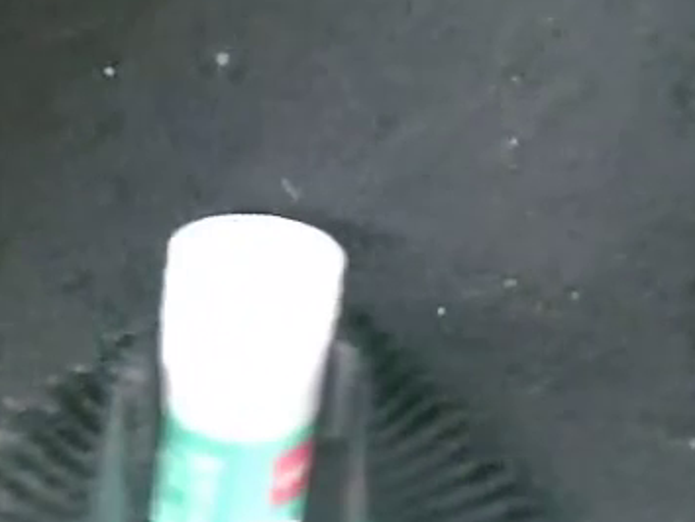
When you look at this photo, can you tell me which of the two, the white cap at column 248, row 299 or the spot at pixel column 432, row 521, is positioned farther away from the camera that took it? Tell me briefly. The white cap at column 248, row 299, by depth.
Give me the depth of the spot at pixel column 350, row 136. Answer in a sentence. That's 11.8cm.
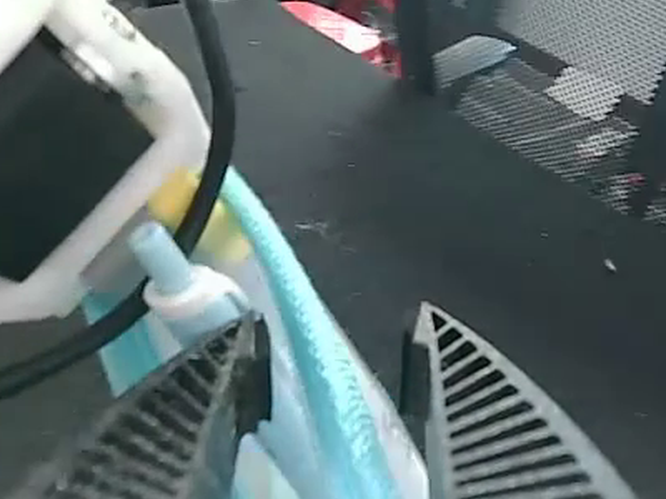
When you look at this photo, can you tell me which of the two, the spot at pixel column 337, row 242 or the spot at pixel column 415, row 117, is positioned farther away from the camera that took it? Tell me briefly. The spot at pixel column 415, row 117, by depth.
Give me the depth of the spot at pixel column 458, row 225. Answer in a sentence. That's 44.4cm.
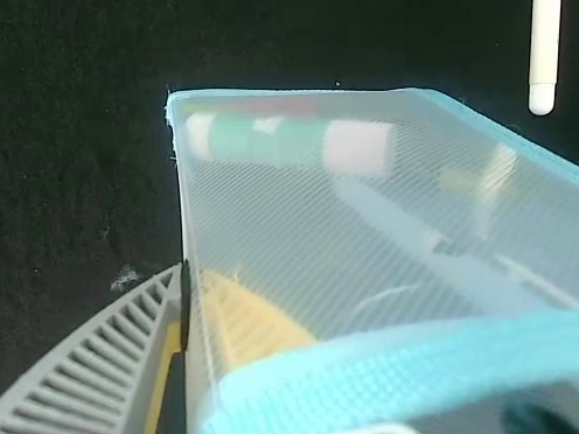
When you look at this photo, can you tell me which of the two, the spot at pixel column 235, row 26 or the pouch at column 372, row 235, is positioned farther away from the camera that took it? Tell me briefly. The spot at pixel column 235, row 26, by depth.
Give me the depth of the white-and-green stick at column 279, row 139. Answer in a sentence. That's 23.2cm.
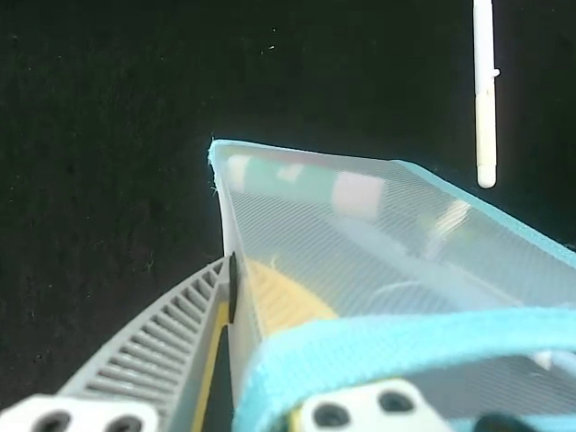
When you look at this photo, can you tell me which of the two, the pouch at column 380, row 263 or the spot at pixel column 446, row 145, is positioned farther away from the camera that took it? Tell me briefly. The spot at pixel column 446, row 145, by depth.
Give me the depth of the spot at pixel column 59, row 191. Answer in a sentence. That's 25.4cm.
